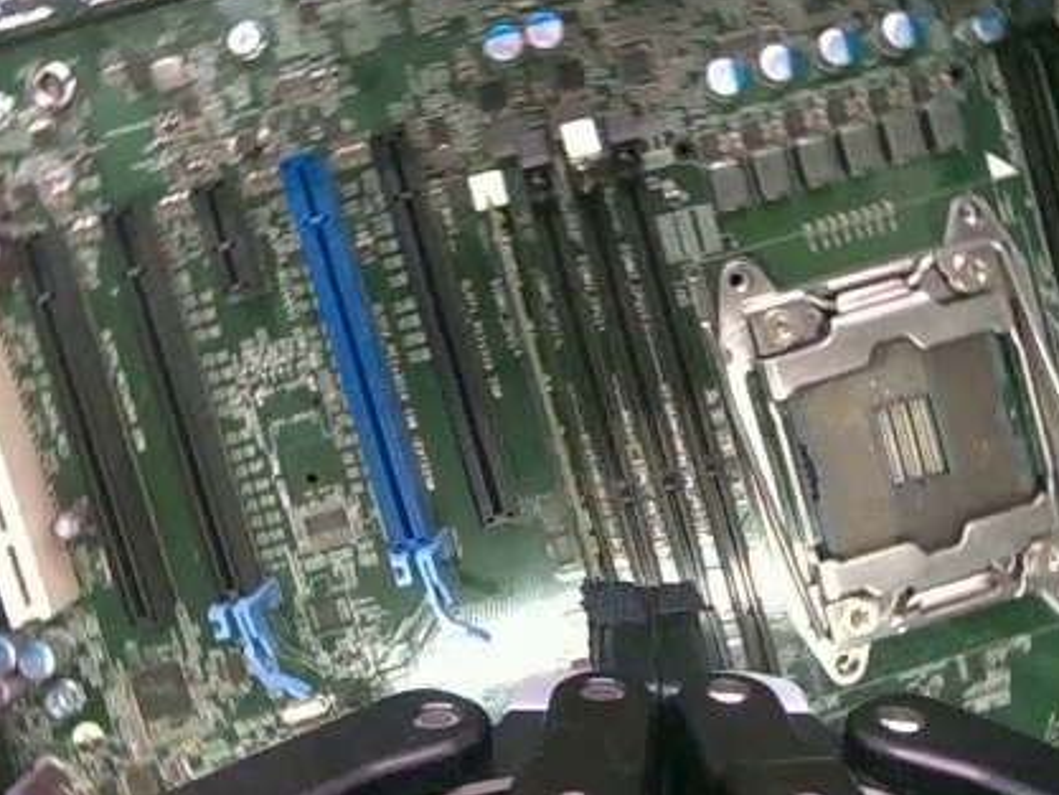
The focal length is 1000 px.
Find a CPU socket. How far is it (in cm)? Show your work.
Position in the image: (918, 445)
Endpoints: (862, 270), (969, 611)
Span in pixels = sqrt((969 - 862)^2 + (611 - 270)^2) = 357 px
True span: about 8.4 cm
Distance = focal length * true span / span in pixels = 1000 * 8.4 / 357 = 23.5 cm
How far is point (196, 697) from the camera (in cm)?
23.2
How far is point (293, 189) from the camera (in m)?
0.221
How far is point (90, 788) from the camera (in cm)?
23.2
